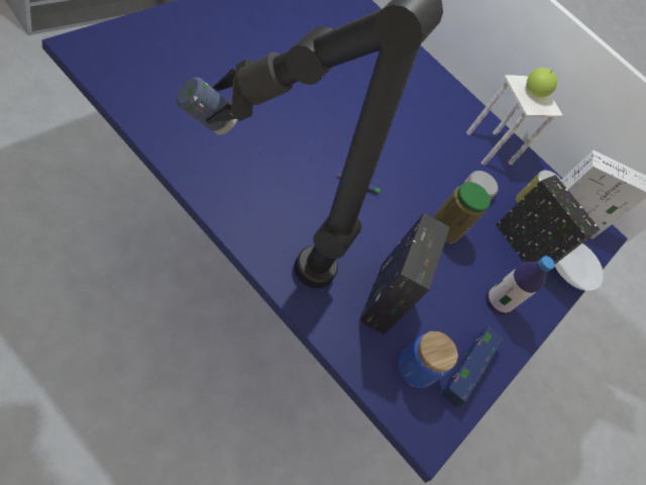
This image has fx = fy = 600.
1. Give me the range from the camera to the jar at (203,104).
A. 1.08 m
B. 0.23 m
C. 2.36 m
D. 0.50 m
A
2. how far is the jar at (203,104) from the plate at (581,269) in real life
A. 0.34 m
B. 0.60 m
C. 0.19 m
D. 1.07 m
D
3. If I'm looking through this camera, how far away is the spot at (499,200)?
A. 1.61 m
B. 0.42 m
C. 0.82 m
A
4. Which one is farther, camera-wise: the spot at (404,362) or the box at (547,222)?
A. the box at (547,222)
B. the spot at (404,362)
A
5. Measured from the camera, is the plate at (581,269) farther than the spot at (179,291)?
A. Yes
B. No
B
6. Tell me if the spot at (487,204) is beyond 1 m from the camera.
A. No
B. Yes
B
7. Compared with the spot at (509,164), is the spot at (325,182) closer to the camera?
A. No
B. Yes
B
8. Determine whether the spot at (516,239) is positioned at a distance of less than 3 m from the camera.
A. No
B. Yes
B
